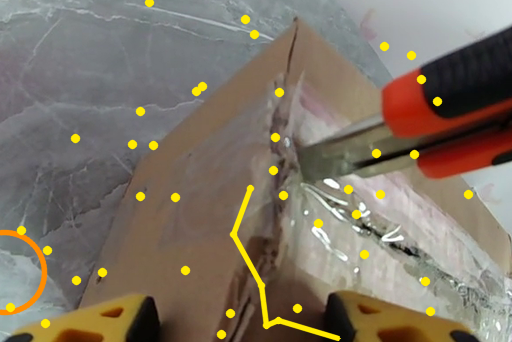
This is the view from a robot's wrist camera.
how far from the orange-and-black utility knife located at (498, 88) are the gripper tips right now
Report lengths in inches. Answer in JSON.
{"result_in": 3.1}

